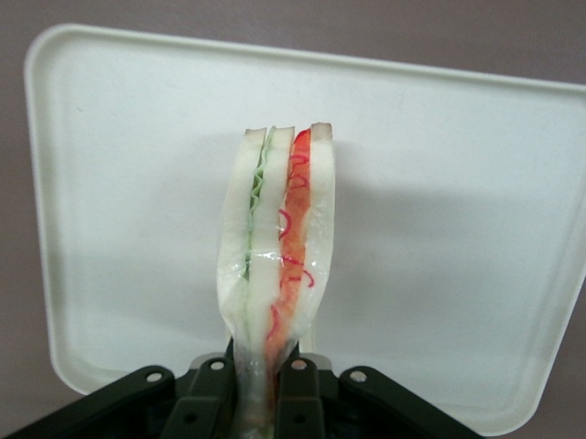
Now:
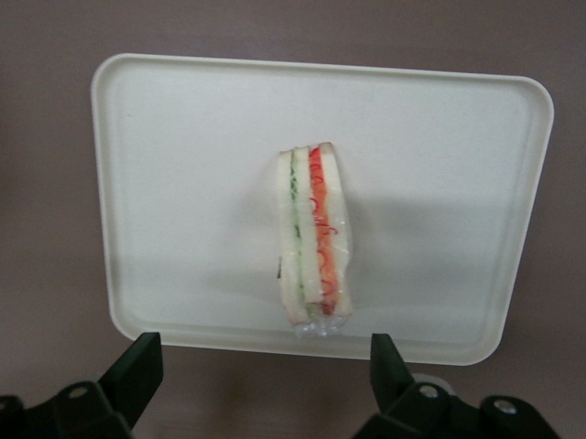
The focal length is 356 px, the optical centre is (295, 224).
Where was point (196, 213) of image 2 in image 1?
[166, 239]
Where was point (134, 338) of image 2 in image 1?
[82, 390]
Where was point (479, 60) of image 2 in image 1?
[543, 62]
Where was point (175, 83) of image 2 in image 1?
[142, 70]
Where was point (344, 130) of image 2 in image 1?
[362, 143]
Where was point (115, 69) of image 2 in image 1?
[60, 45]
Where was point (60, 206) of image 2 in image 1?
out of view
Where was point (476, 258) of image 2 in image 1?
[514, 309]
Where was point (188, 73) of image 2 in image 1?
[159, 57]
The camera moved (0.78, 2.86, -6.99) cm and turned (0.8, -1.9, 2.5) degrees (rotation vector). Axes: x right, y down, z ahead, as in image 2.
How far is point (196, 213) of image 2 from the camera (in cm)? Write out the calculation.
In image 1: (166, 239)
Lens distortion: small
Without the rotation = (166, 239) rotated by (-0.8, 1.9, -2.5) degrees = (180, 249)
Parallax in y = 249 - 213 = 36 px
Pixels from centre = 249 - 224 = 25 px
Depth = (focal length * move down - pixels from centre * move ahead) / parallax = (356 * 2.86 - 25 * (-6.99)) / 36 = (1018.16 - (-174.75)) / 36 = 1192.91 / 36 = 33.1 cm
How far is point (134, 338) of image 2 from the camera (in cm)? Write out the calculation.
In image 1: (82, 390)
Lens distortion: small
Without the rotation = (82, 390) rotated by (-0.8, 1.9, -2.5) degrees = (104, 402)
Parallax in y = 402 - 338 = 64 px
Pixels from centre = 402 - 224 = 178 px
Depth = (focal length * move down - pixels from centre * move ahead) / parallax = (356 * 2.86 - 178 * (-6.99)) / 64 = (1018.16 - (-1244.22)) / 64 = 2262.38 / 64 = 35.3 cm
